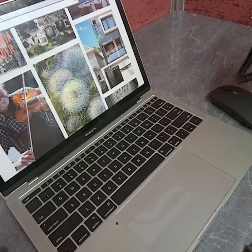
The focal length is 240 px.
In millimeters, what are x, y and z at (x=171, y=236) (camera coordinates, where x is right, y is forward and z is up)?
(51, 270, -114)

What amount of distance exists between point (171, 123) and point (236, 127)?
0.325 feet

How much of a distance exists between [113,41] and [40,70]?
137 millimetres

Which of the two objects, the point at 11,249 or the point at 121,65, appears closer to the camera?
the point at 11,249

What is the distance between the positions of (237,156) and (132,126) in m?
0.162

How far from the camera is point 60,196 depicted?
31.7 cm

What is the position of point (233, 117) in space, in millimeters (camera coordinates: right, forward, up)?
(180, 405, 13)

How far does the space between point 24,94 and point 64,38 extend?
0.321ft

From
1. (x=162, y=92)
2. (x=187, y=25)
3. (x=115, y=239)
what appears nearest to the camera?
(x=115, y=239)

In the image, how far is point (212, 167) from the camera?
32.8 cm

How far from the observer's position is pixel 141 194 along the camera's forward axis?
30.9 centimetres

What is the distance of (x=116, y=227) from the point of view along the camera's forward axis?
0.281 meters

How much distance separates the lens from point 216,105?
0.424 m

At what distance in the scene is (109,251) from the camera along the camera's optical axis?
26.3 cm

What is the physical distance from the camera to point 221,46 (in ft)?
1.906

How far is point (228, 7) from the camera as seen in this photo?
71.5 cm
